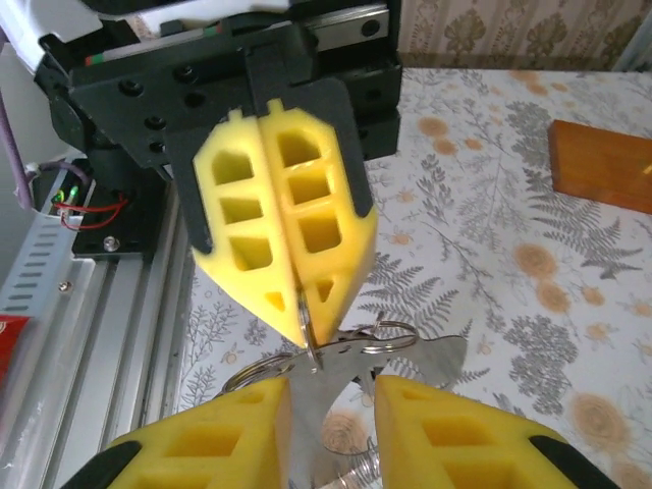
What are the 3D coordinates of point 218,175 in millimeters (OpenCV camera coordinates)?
(-30, -19, 109)

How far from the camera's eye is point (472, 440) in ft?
0.232

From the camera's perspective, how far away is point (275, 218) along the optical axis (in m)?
0.104

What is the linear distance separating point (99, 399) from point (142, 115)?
244mm

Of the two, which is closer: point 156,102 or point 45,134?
point 156,102

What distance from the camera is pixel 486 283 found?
1.189 ft

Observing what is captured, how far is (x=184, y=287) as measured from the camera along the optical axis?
0.346 metres

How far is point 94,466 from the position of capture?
0.059 m

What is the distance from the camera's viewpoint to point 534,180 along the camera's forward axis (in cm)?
45.4

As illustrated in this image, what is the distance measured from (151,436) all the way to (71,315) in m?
0.310

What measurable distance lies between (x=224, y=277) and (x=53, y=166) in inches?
16.38

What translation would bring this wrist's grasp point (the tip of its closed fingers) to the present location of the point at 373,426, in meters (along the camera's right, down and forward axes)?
(0.030, 0.094, 0.189)

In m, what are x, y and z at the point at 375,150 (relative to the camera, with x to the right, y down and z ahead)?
(0.019, -0.039, 0.164)

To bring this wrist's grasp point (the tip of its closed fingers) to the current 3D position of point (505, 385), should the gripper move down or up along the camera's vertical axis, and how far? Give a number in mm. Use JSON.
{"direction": "down", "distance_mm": 74}

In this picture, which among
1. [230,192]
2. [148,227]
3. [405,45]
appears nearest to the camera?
[230,192]

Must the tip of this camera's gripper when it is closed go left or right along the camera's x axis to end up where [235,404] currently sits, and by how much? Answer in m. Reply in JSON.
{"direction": "left", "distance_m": 0.019}

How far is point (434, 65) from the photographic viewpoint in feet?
2.227

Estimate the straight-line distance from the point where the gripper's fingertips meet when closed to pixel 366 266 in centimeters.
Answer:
3.7

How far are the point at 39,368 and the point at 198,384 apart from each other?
118mm

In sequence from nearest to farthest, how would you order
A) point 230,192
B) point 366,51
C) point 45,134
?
1. point 230,192
2. point 366,51
3. point 45,134

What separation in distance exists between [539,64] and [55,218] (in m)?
0.766

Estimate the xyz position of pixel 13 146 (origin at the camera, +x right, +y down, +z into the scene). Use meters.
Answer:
(-0.232, -0.072, 0.290)

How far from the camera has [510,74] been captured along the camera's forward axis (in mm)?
600

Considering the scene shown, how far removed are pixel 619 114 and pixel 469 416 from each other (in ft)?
2.135

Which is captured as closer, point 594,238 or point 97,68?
point 97,68

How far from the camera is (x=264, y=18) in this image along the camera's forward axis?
0.412 feet

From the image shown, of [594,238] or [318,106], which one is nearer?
[318,106]
